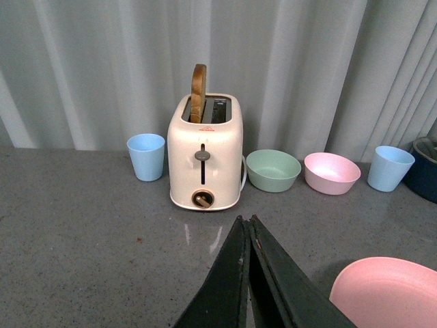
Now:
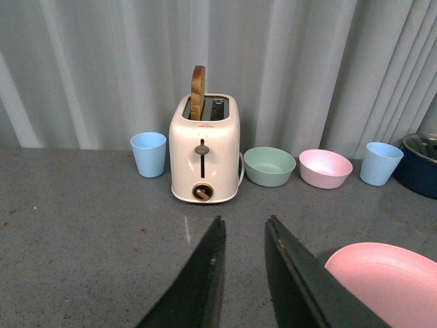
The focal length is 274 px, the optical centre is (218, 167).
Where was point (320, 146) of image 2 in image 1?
[326, 149]
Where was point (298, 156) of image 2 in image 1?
[303, 159]
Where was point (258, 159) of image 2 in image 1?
[261, 162]
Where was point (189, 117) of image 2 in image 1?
[189, 119]
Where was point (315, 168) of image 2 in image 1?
[321, 173]
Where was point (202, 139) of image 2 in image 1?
[202, 144]
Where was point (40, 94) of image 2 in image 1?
[33, 92]
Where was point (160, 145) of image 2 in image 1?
[159, 148]
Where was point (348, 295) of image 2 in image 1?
on the gripper
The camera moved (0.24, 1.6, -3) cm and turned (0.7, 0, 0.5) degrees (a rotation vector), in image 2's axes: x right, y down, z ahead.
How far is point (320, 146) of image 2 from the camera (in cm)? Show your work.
Same point in image 1: (326, 149)
Lens distortion: small
Without the rotation = (326, 149) rotated by (-0.7, 0, -0.5) degrees = (326, 151)
Disparity in x = 326 - 320 = 6 px, too small to triangulate
Depth by eye ~ 76.7 cm
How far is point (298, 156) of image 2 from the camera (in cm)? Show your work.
Same point in image 1: (303, 159)
Lens distortion: small
Without the rotation = (303, 159) rotated by (-0.7, 0, -0.5) degrees = (303, 162)
Disparity in y = 162 - 156 = 6 px, too small to triangulate
Depth by eye ~ 73.2 cm
